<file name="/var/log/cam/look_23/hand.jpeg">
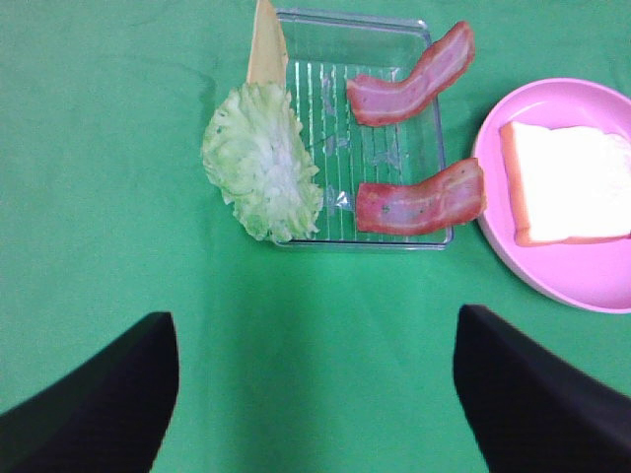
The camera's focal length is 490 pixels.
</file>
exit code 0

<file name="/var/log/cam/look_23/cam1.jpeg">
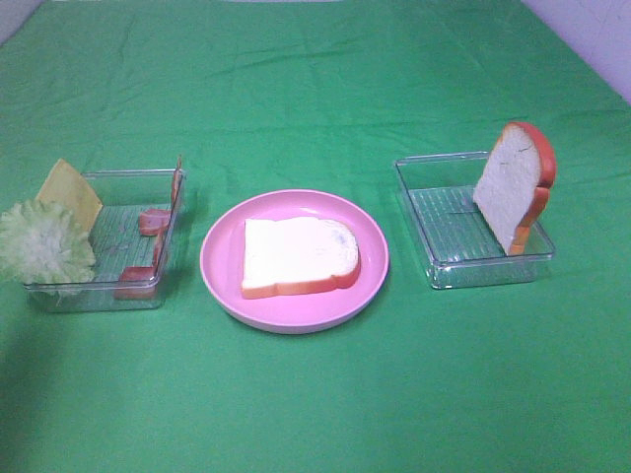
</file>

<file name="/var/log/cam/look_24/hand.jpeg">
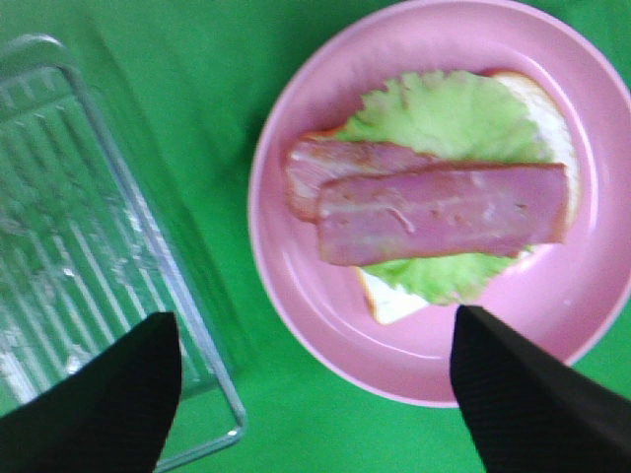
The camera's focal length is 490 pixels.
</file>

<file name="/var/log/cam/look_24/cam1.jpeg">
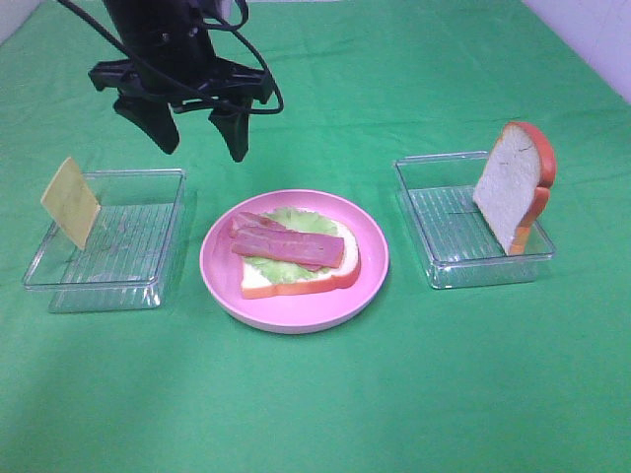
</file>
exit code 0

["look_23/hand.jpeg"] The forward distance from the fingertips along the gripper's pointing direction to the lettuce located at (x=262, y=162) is 22 cm.
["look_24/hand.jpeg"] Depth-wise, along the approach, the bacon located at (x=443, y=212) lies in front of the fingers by 13 cm.
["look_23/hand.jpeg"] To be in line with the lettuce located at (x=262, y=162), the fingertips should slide 3 cm left.
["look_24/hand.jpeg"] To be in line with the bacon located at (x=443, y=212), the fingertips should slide 7 cm right.
